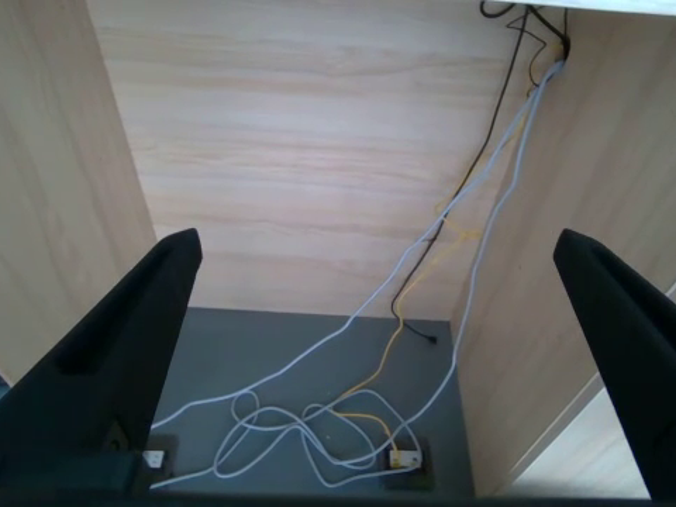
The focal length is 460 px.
Seen from the camera, the spot at (190, 24) lies at a depth of 78.8 cm.
From where the picture was taken, the spot at (233, 204) is about 103.5 cm away.
From the camera's viewpoint, the closer of the spot at (599, 168) and the spot at (404, 335) is the spot at (599, 168).
Of the spot at (514, 480) and the spot at (27, 273), the one with the larger depth is the spot at (514, 480).
